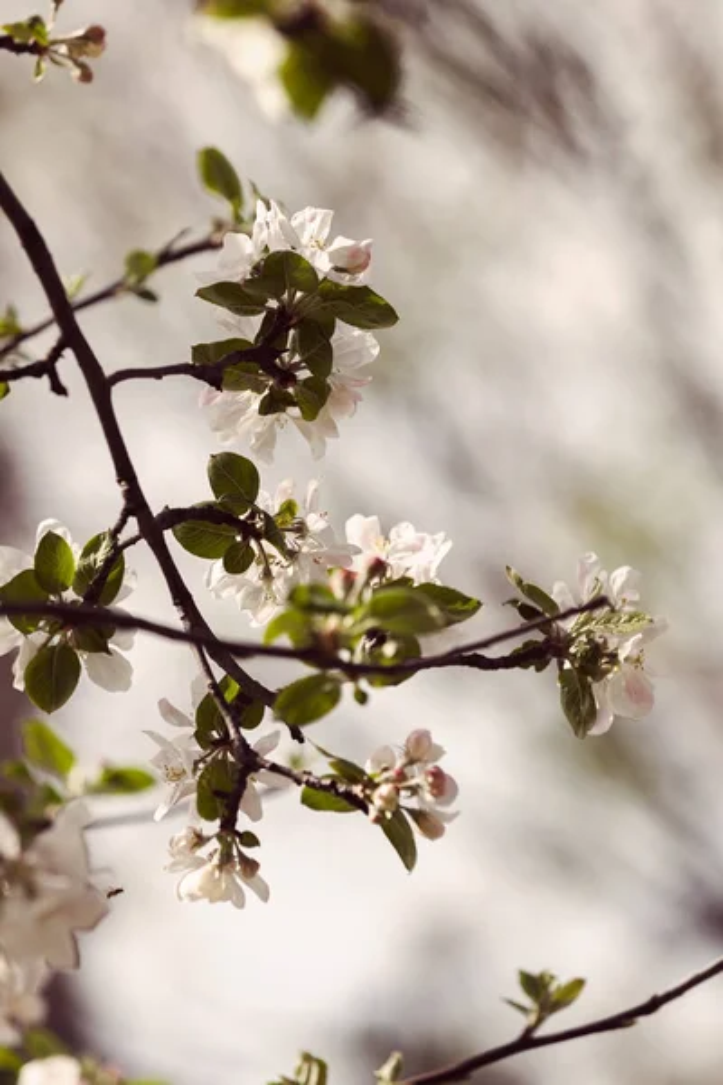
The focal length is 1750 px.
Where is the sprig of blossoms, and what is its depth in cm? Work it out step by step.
Position in the image: (290, 330)
Opposite edges: (270, 462), (306, 208)
Apparent size = √((306 − 270)² + (462 − 208)²) = 257 px
Real size ≈ 10.4 cm
Distance from the camera = focal length × real size ÷ apparent size = 1750 × 10.4 ÷ 257 = 70.8 cm
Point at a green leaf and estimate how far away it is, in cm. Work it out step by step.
Position in the image: (355, 306)
Opposite edges: (319, 295), (398, 319)
Apparent size = √((398 − 319)² + (319 − 295)²) = 83 px
Real size ≈ 3.4 cm
Distance from the camera = focal length × real size ÷ apparent size = 1750 × 3.4 ÷ 83 = 71.7 cm
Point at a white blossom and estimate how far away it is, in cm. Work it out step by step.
Position in the image: (279, 568)
Opposite edges: (237, 604), (326, 514)
Apparent size = √((326 − 237)² + (604 − 514)²) = 127 px
Real size ≈ 5.4 cm
Distance from the camera = focal length × real size ÷ apparent size = 1750 × 5.4 ÷ 127 = 74.4 cm
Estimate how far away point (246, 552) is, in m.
0.744
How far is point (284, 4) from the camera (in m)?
0.532
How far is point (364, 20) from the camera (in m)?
0.517
